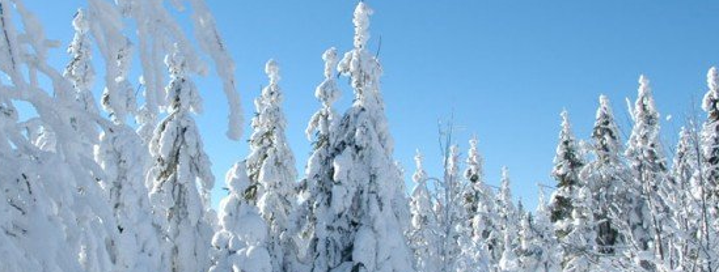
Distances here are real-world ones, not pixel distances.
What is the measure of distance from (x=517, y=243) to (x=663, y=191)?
108ft

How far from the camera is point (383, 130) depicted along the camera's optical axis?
2123cm

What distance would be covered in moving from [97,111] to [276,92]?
2387 centimetres

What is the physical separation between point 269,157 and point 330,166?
12.5ft

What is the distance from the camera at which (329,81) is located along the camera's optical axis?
73.9 feet

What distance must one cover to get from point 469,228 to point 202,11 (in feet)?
145

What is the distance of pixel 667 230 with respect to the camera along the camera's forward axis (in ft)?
41.7

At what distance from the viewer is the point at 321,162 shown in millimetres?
22245

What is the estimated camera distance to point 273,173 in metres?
24.5

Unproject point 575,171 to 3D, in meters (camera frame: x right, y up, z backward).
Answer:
(11.36, -1.93, -34.94)

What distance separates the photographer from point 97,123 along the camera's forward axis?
1949 millimetres

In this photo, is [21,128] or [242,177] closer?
[21,128]

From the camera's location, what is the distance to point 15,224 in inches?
70.5

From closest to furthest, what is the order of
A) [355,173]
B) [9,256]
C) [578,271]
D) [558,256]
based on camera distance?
1. [9,256]
2. [355,173]
3. [578,271]
4. [558,256]

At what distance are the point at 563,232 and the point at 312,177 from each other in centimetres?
1718

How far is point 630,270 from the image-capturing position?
45.7ft

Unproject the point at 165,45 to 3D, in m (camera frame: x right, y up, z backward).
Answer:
(-0.61, 0.29, -1.92)

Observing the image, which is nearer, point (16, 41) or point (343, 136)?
point (16, 41)

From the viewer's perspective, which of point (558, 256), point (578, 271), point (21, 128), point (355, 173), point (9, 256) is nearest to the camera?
point (9, 256)

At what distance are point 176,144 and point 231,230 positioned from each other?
3.92 metres

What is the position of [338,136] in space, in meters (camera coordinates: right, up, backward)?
(-0.75, -0.02, -21.45)

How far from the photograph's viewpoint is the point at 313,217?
74.4ft

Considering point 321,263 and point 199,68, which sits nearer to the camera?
point 199,68
